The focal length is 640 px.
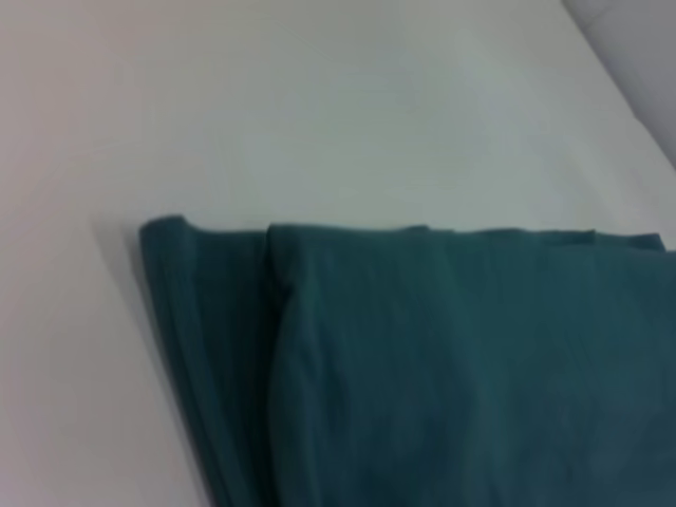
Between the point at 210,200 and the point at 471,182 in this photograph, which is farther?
the point at 471,182

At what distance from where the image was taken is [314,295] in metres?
0.235

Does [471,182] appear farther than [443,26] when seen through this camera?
No

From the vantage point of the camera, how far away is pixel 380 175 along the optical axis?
358 mm

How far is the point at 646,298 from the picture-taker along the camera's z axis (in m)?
0.465

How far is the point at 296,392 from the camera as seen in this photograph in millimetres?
215

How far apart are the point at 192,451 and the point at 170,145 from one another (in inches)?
4.93

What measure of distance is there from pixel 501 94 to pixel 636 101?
49.3cm

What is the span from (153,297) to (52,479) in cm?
6.6

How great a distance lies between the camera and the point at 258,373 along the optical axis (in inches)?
8.71

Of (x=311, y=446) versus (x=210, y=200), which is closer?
(x=311, y=446)

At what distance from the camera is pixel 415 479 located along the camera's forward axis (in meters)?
0.230

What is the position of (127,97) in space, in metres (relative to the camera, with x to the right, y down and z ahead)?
(-0.082, -0.064, 0.260)

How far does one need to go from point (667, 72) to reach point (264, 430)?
0.934 metres

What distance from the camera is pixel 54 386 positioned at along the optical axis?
0.179 meters

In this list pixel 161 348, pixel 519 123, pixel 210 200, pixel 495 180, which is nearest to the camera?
pixel 161 348

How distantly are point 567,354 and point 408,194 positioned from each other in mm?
123

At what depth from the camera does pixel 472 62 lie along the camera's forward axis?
1.885ft

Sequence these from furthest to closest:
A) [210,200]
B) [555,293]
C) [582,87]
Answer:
[582,87] → [555,293] → [210,200]

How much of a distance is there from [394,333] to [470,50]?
412mm

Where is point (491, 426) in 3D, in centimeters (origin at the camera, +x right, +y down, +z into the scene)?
(6.8, 7.1, 27.3)

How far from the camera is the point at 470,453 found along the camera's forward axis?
0.254 meters

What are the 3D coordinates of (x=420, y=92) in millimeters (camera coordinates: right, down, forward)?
(64, -118, 461)
